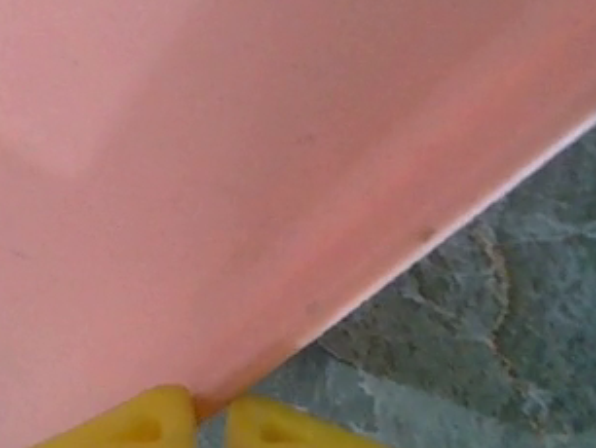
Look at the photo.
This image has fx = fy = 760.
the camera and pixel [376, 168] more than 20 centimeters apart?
no

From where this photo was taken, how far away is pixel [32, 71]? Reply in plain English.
Depth: 9.8 centimeters.

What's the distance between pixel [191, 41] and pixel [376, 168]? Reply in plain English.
2.5 centimeters or so.

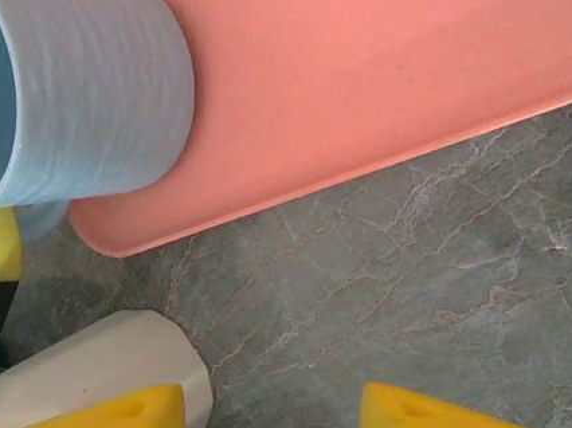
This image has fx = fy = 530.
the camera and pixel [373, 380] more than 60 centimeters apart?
no

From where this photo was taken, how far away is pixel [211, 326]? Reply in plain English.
Depth: 26.8 centimeters.

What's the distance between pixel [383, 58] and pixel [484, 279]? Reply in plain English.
9.2 centimeters or so.

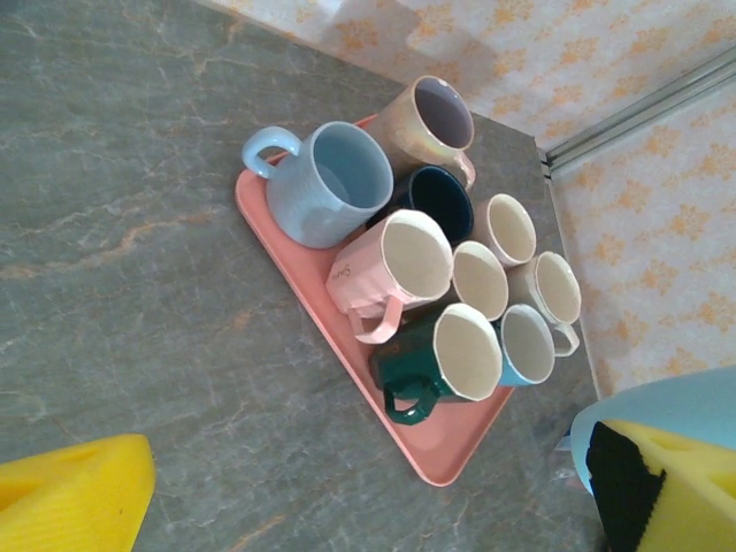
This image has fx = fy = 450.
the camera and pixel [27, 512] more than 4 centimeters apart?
yes

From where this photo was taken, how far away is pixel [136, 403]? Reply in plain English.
Depth: 33.7 centimeters.

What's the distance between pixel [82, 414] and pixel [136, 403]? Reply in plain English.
3.5 centimeters or so.

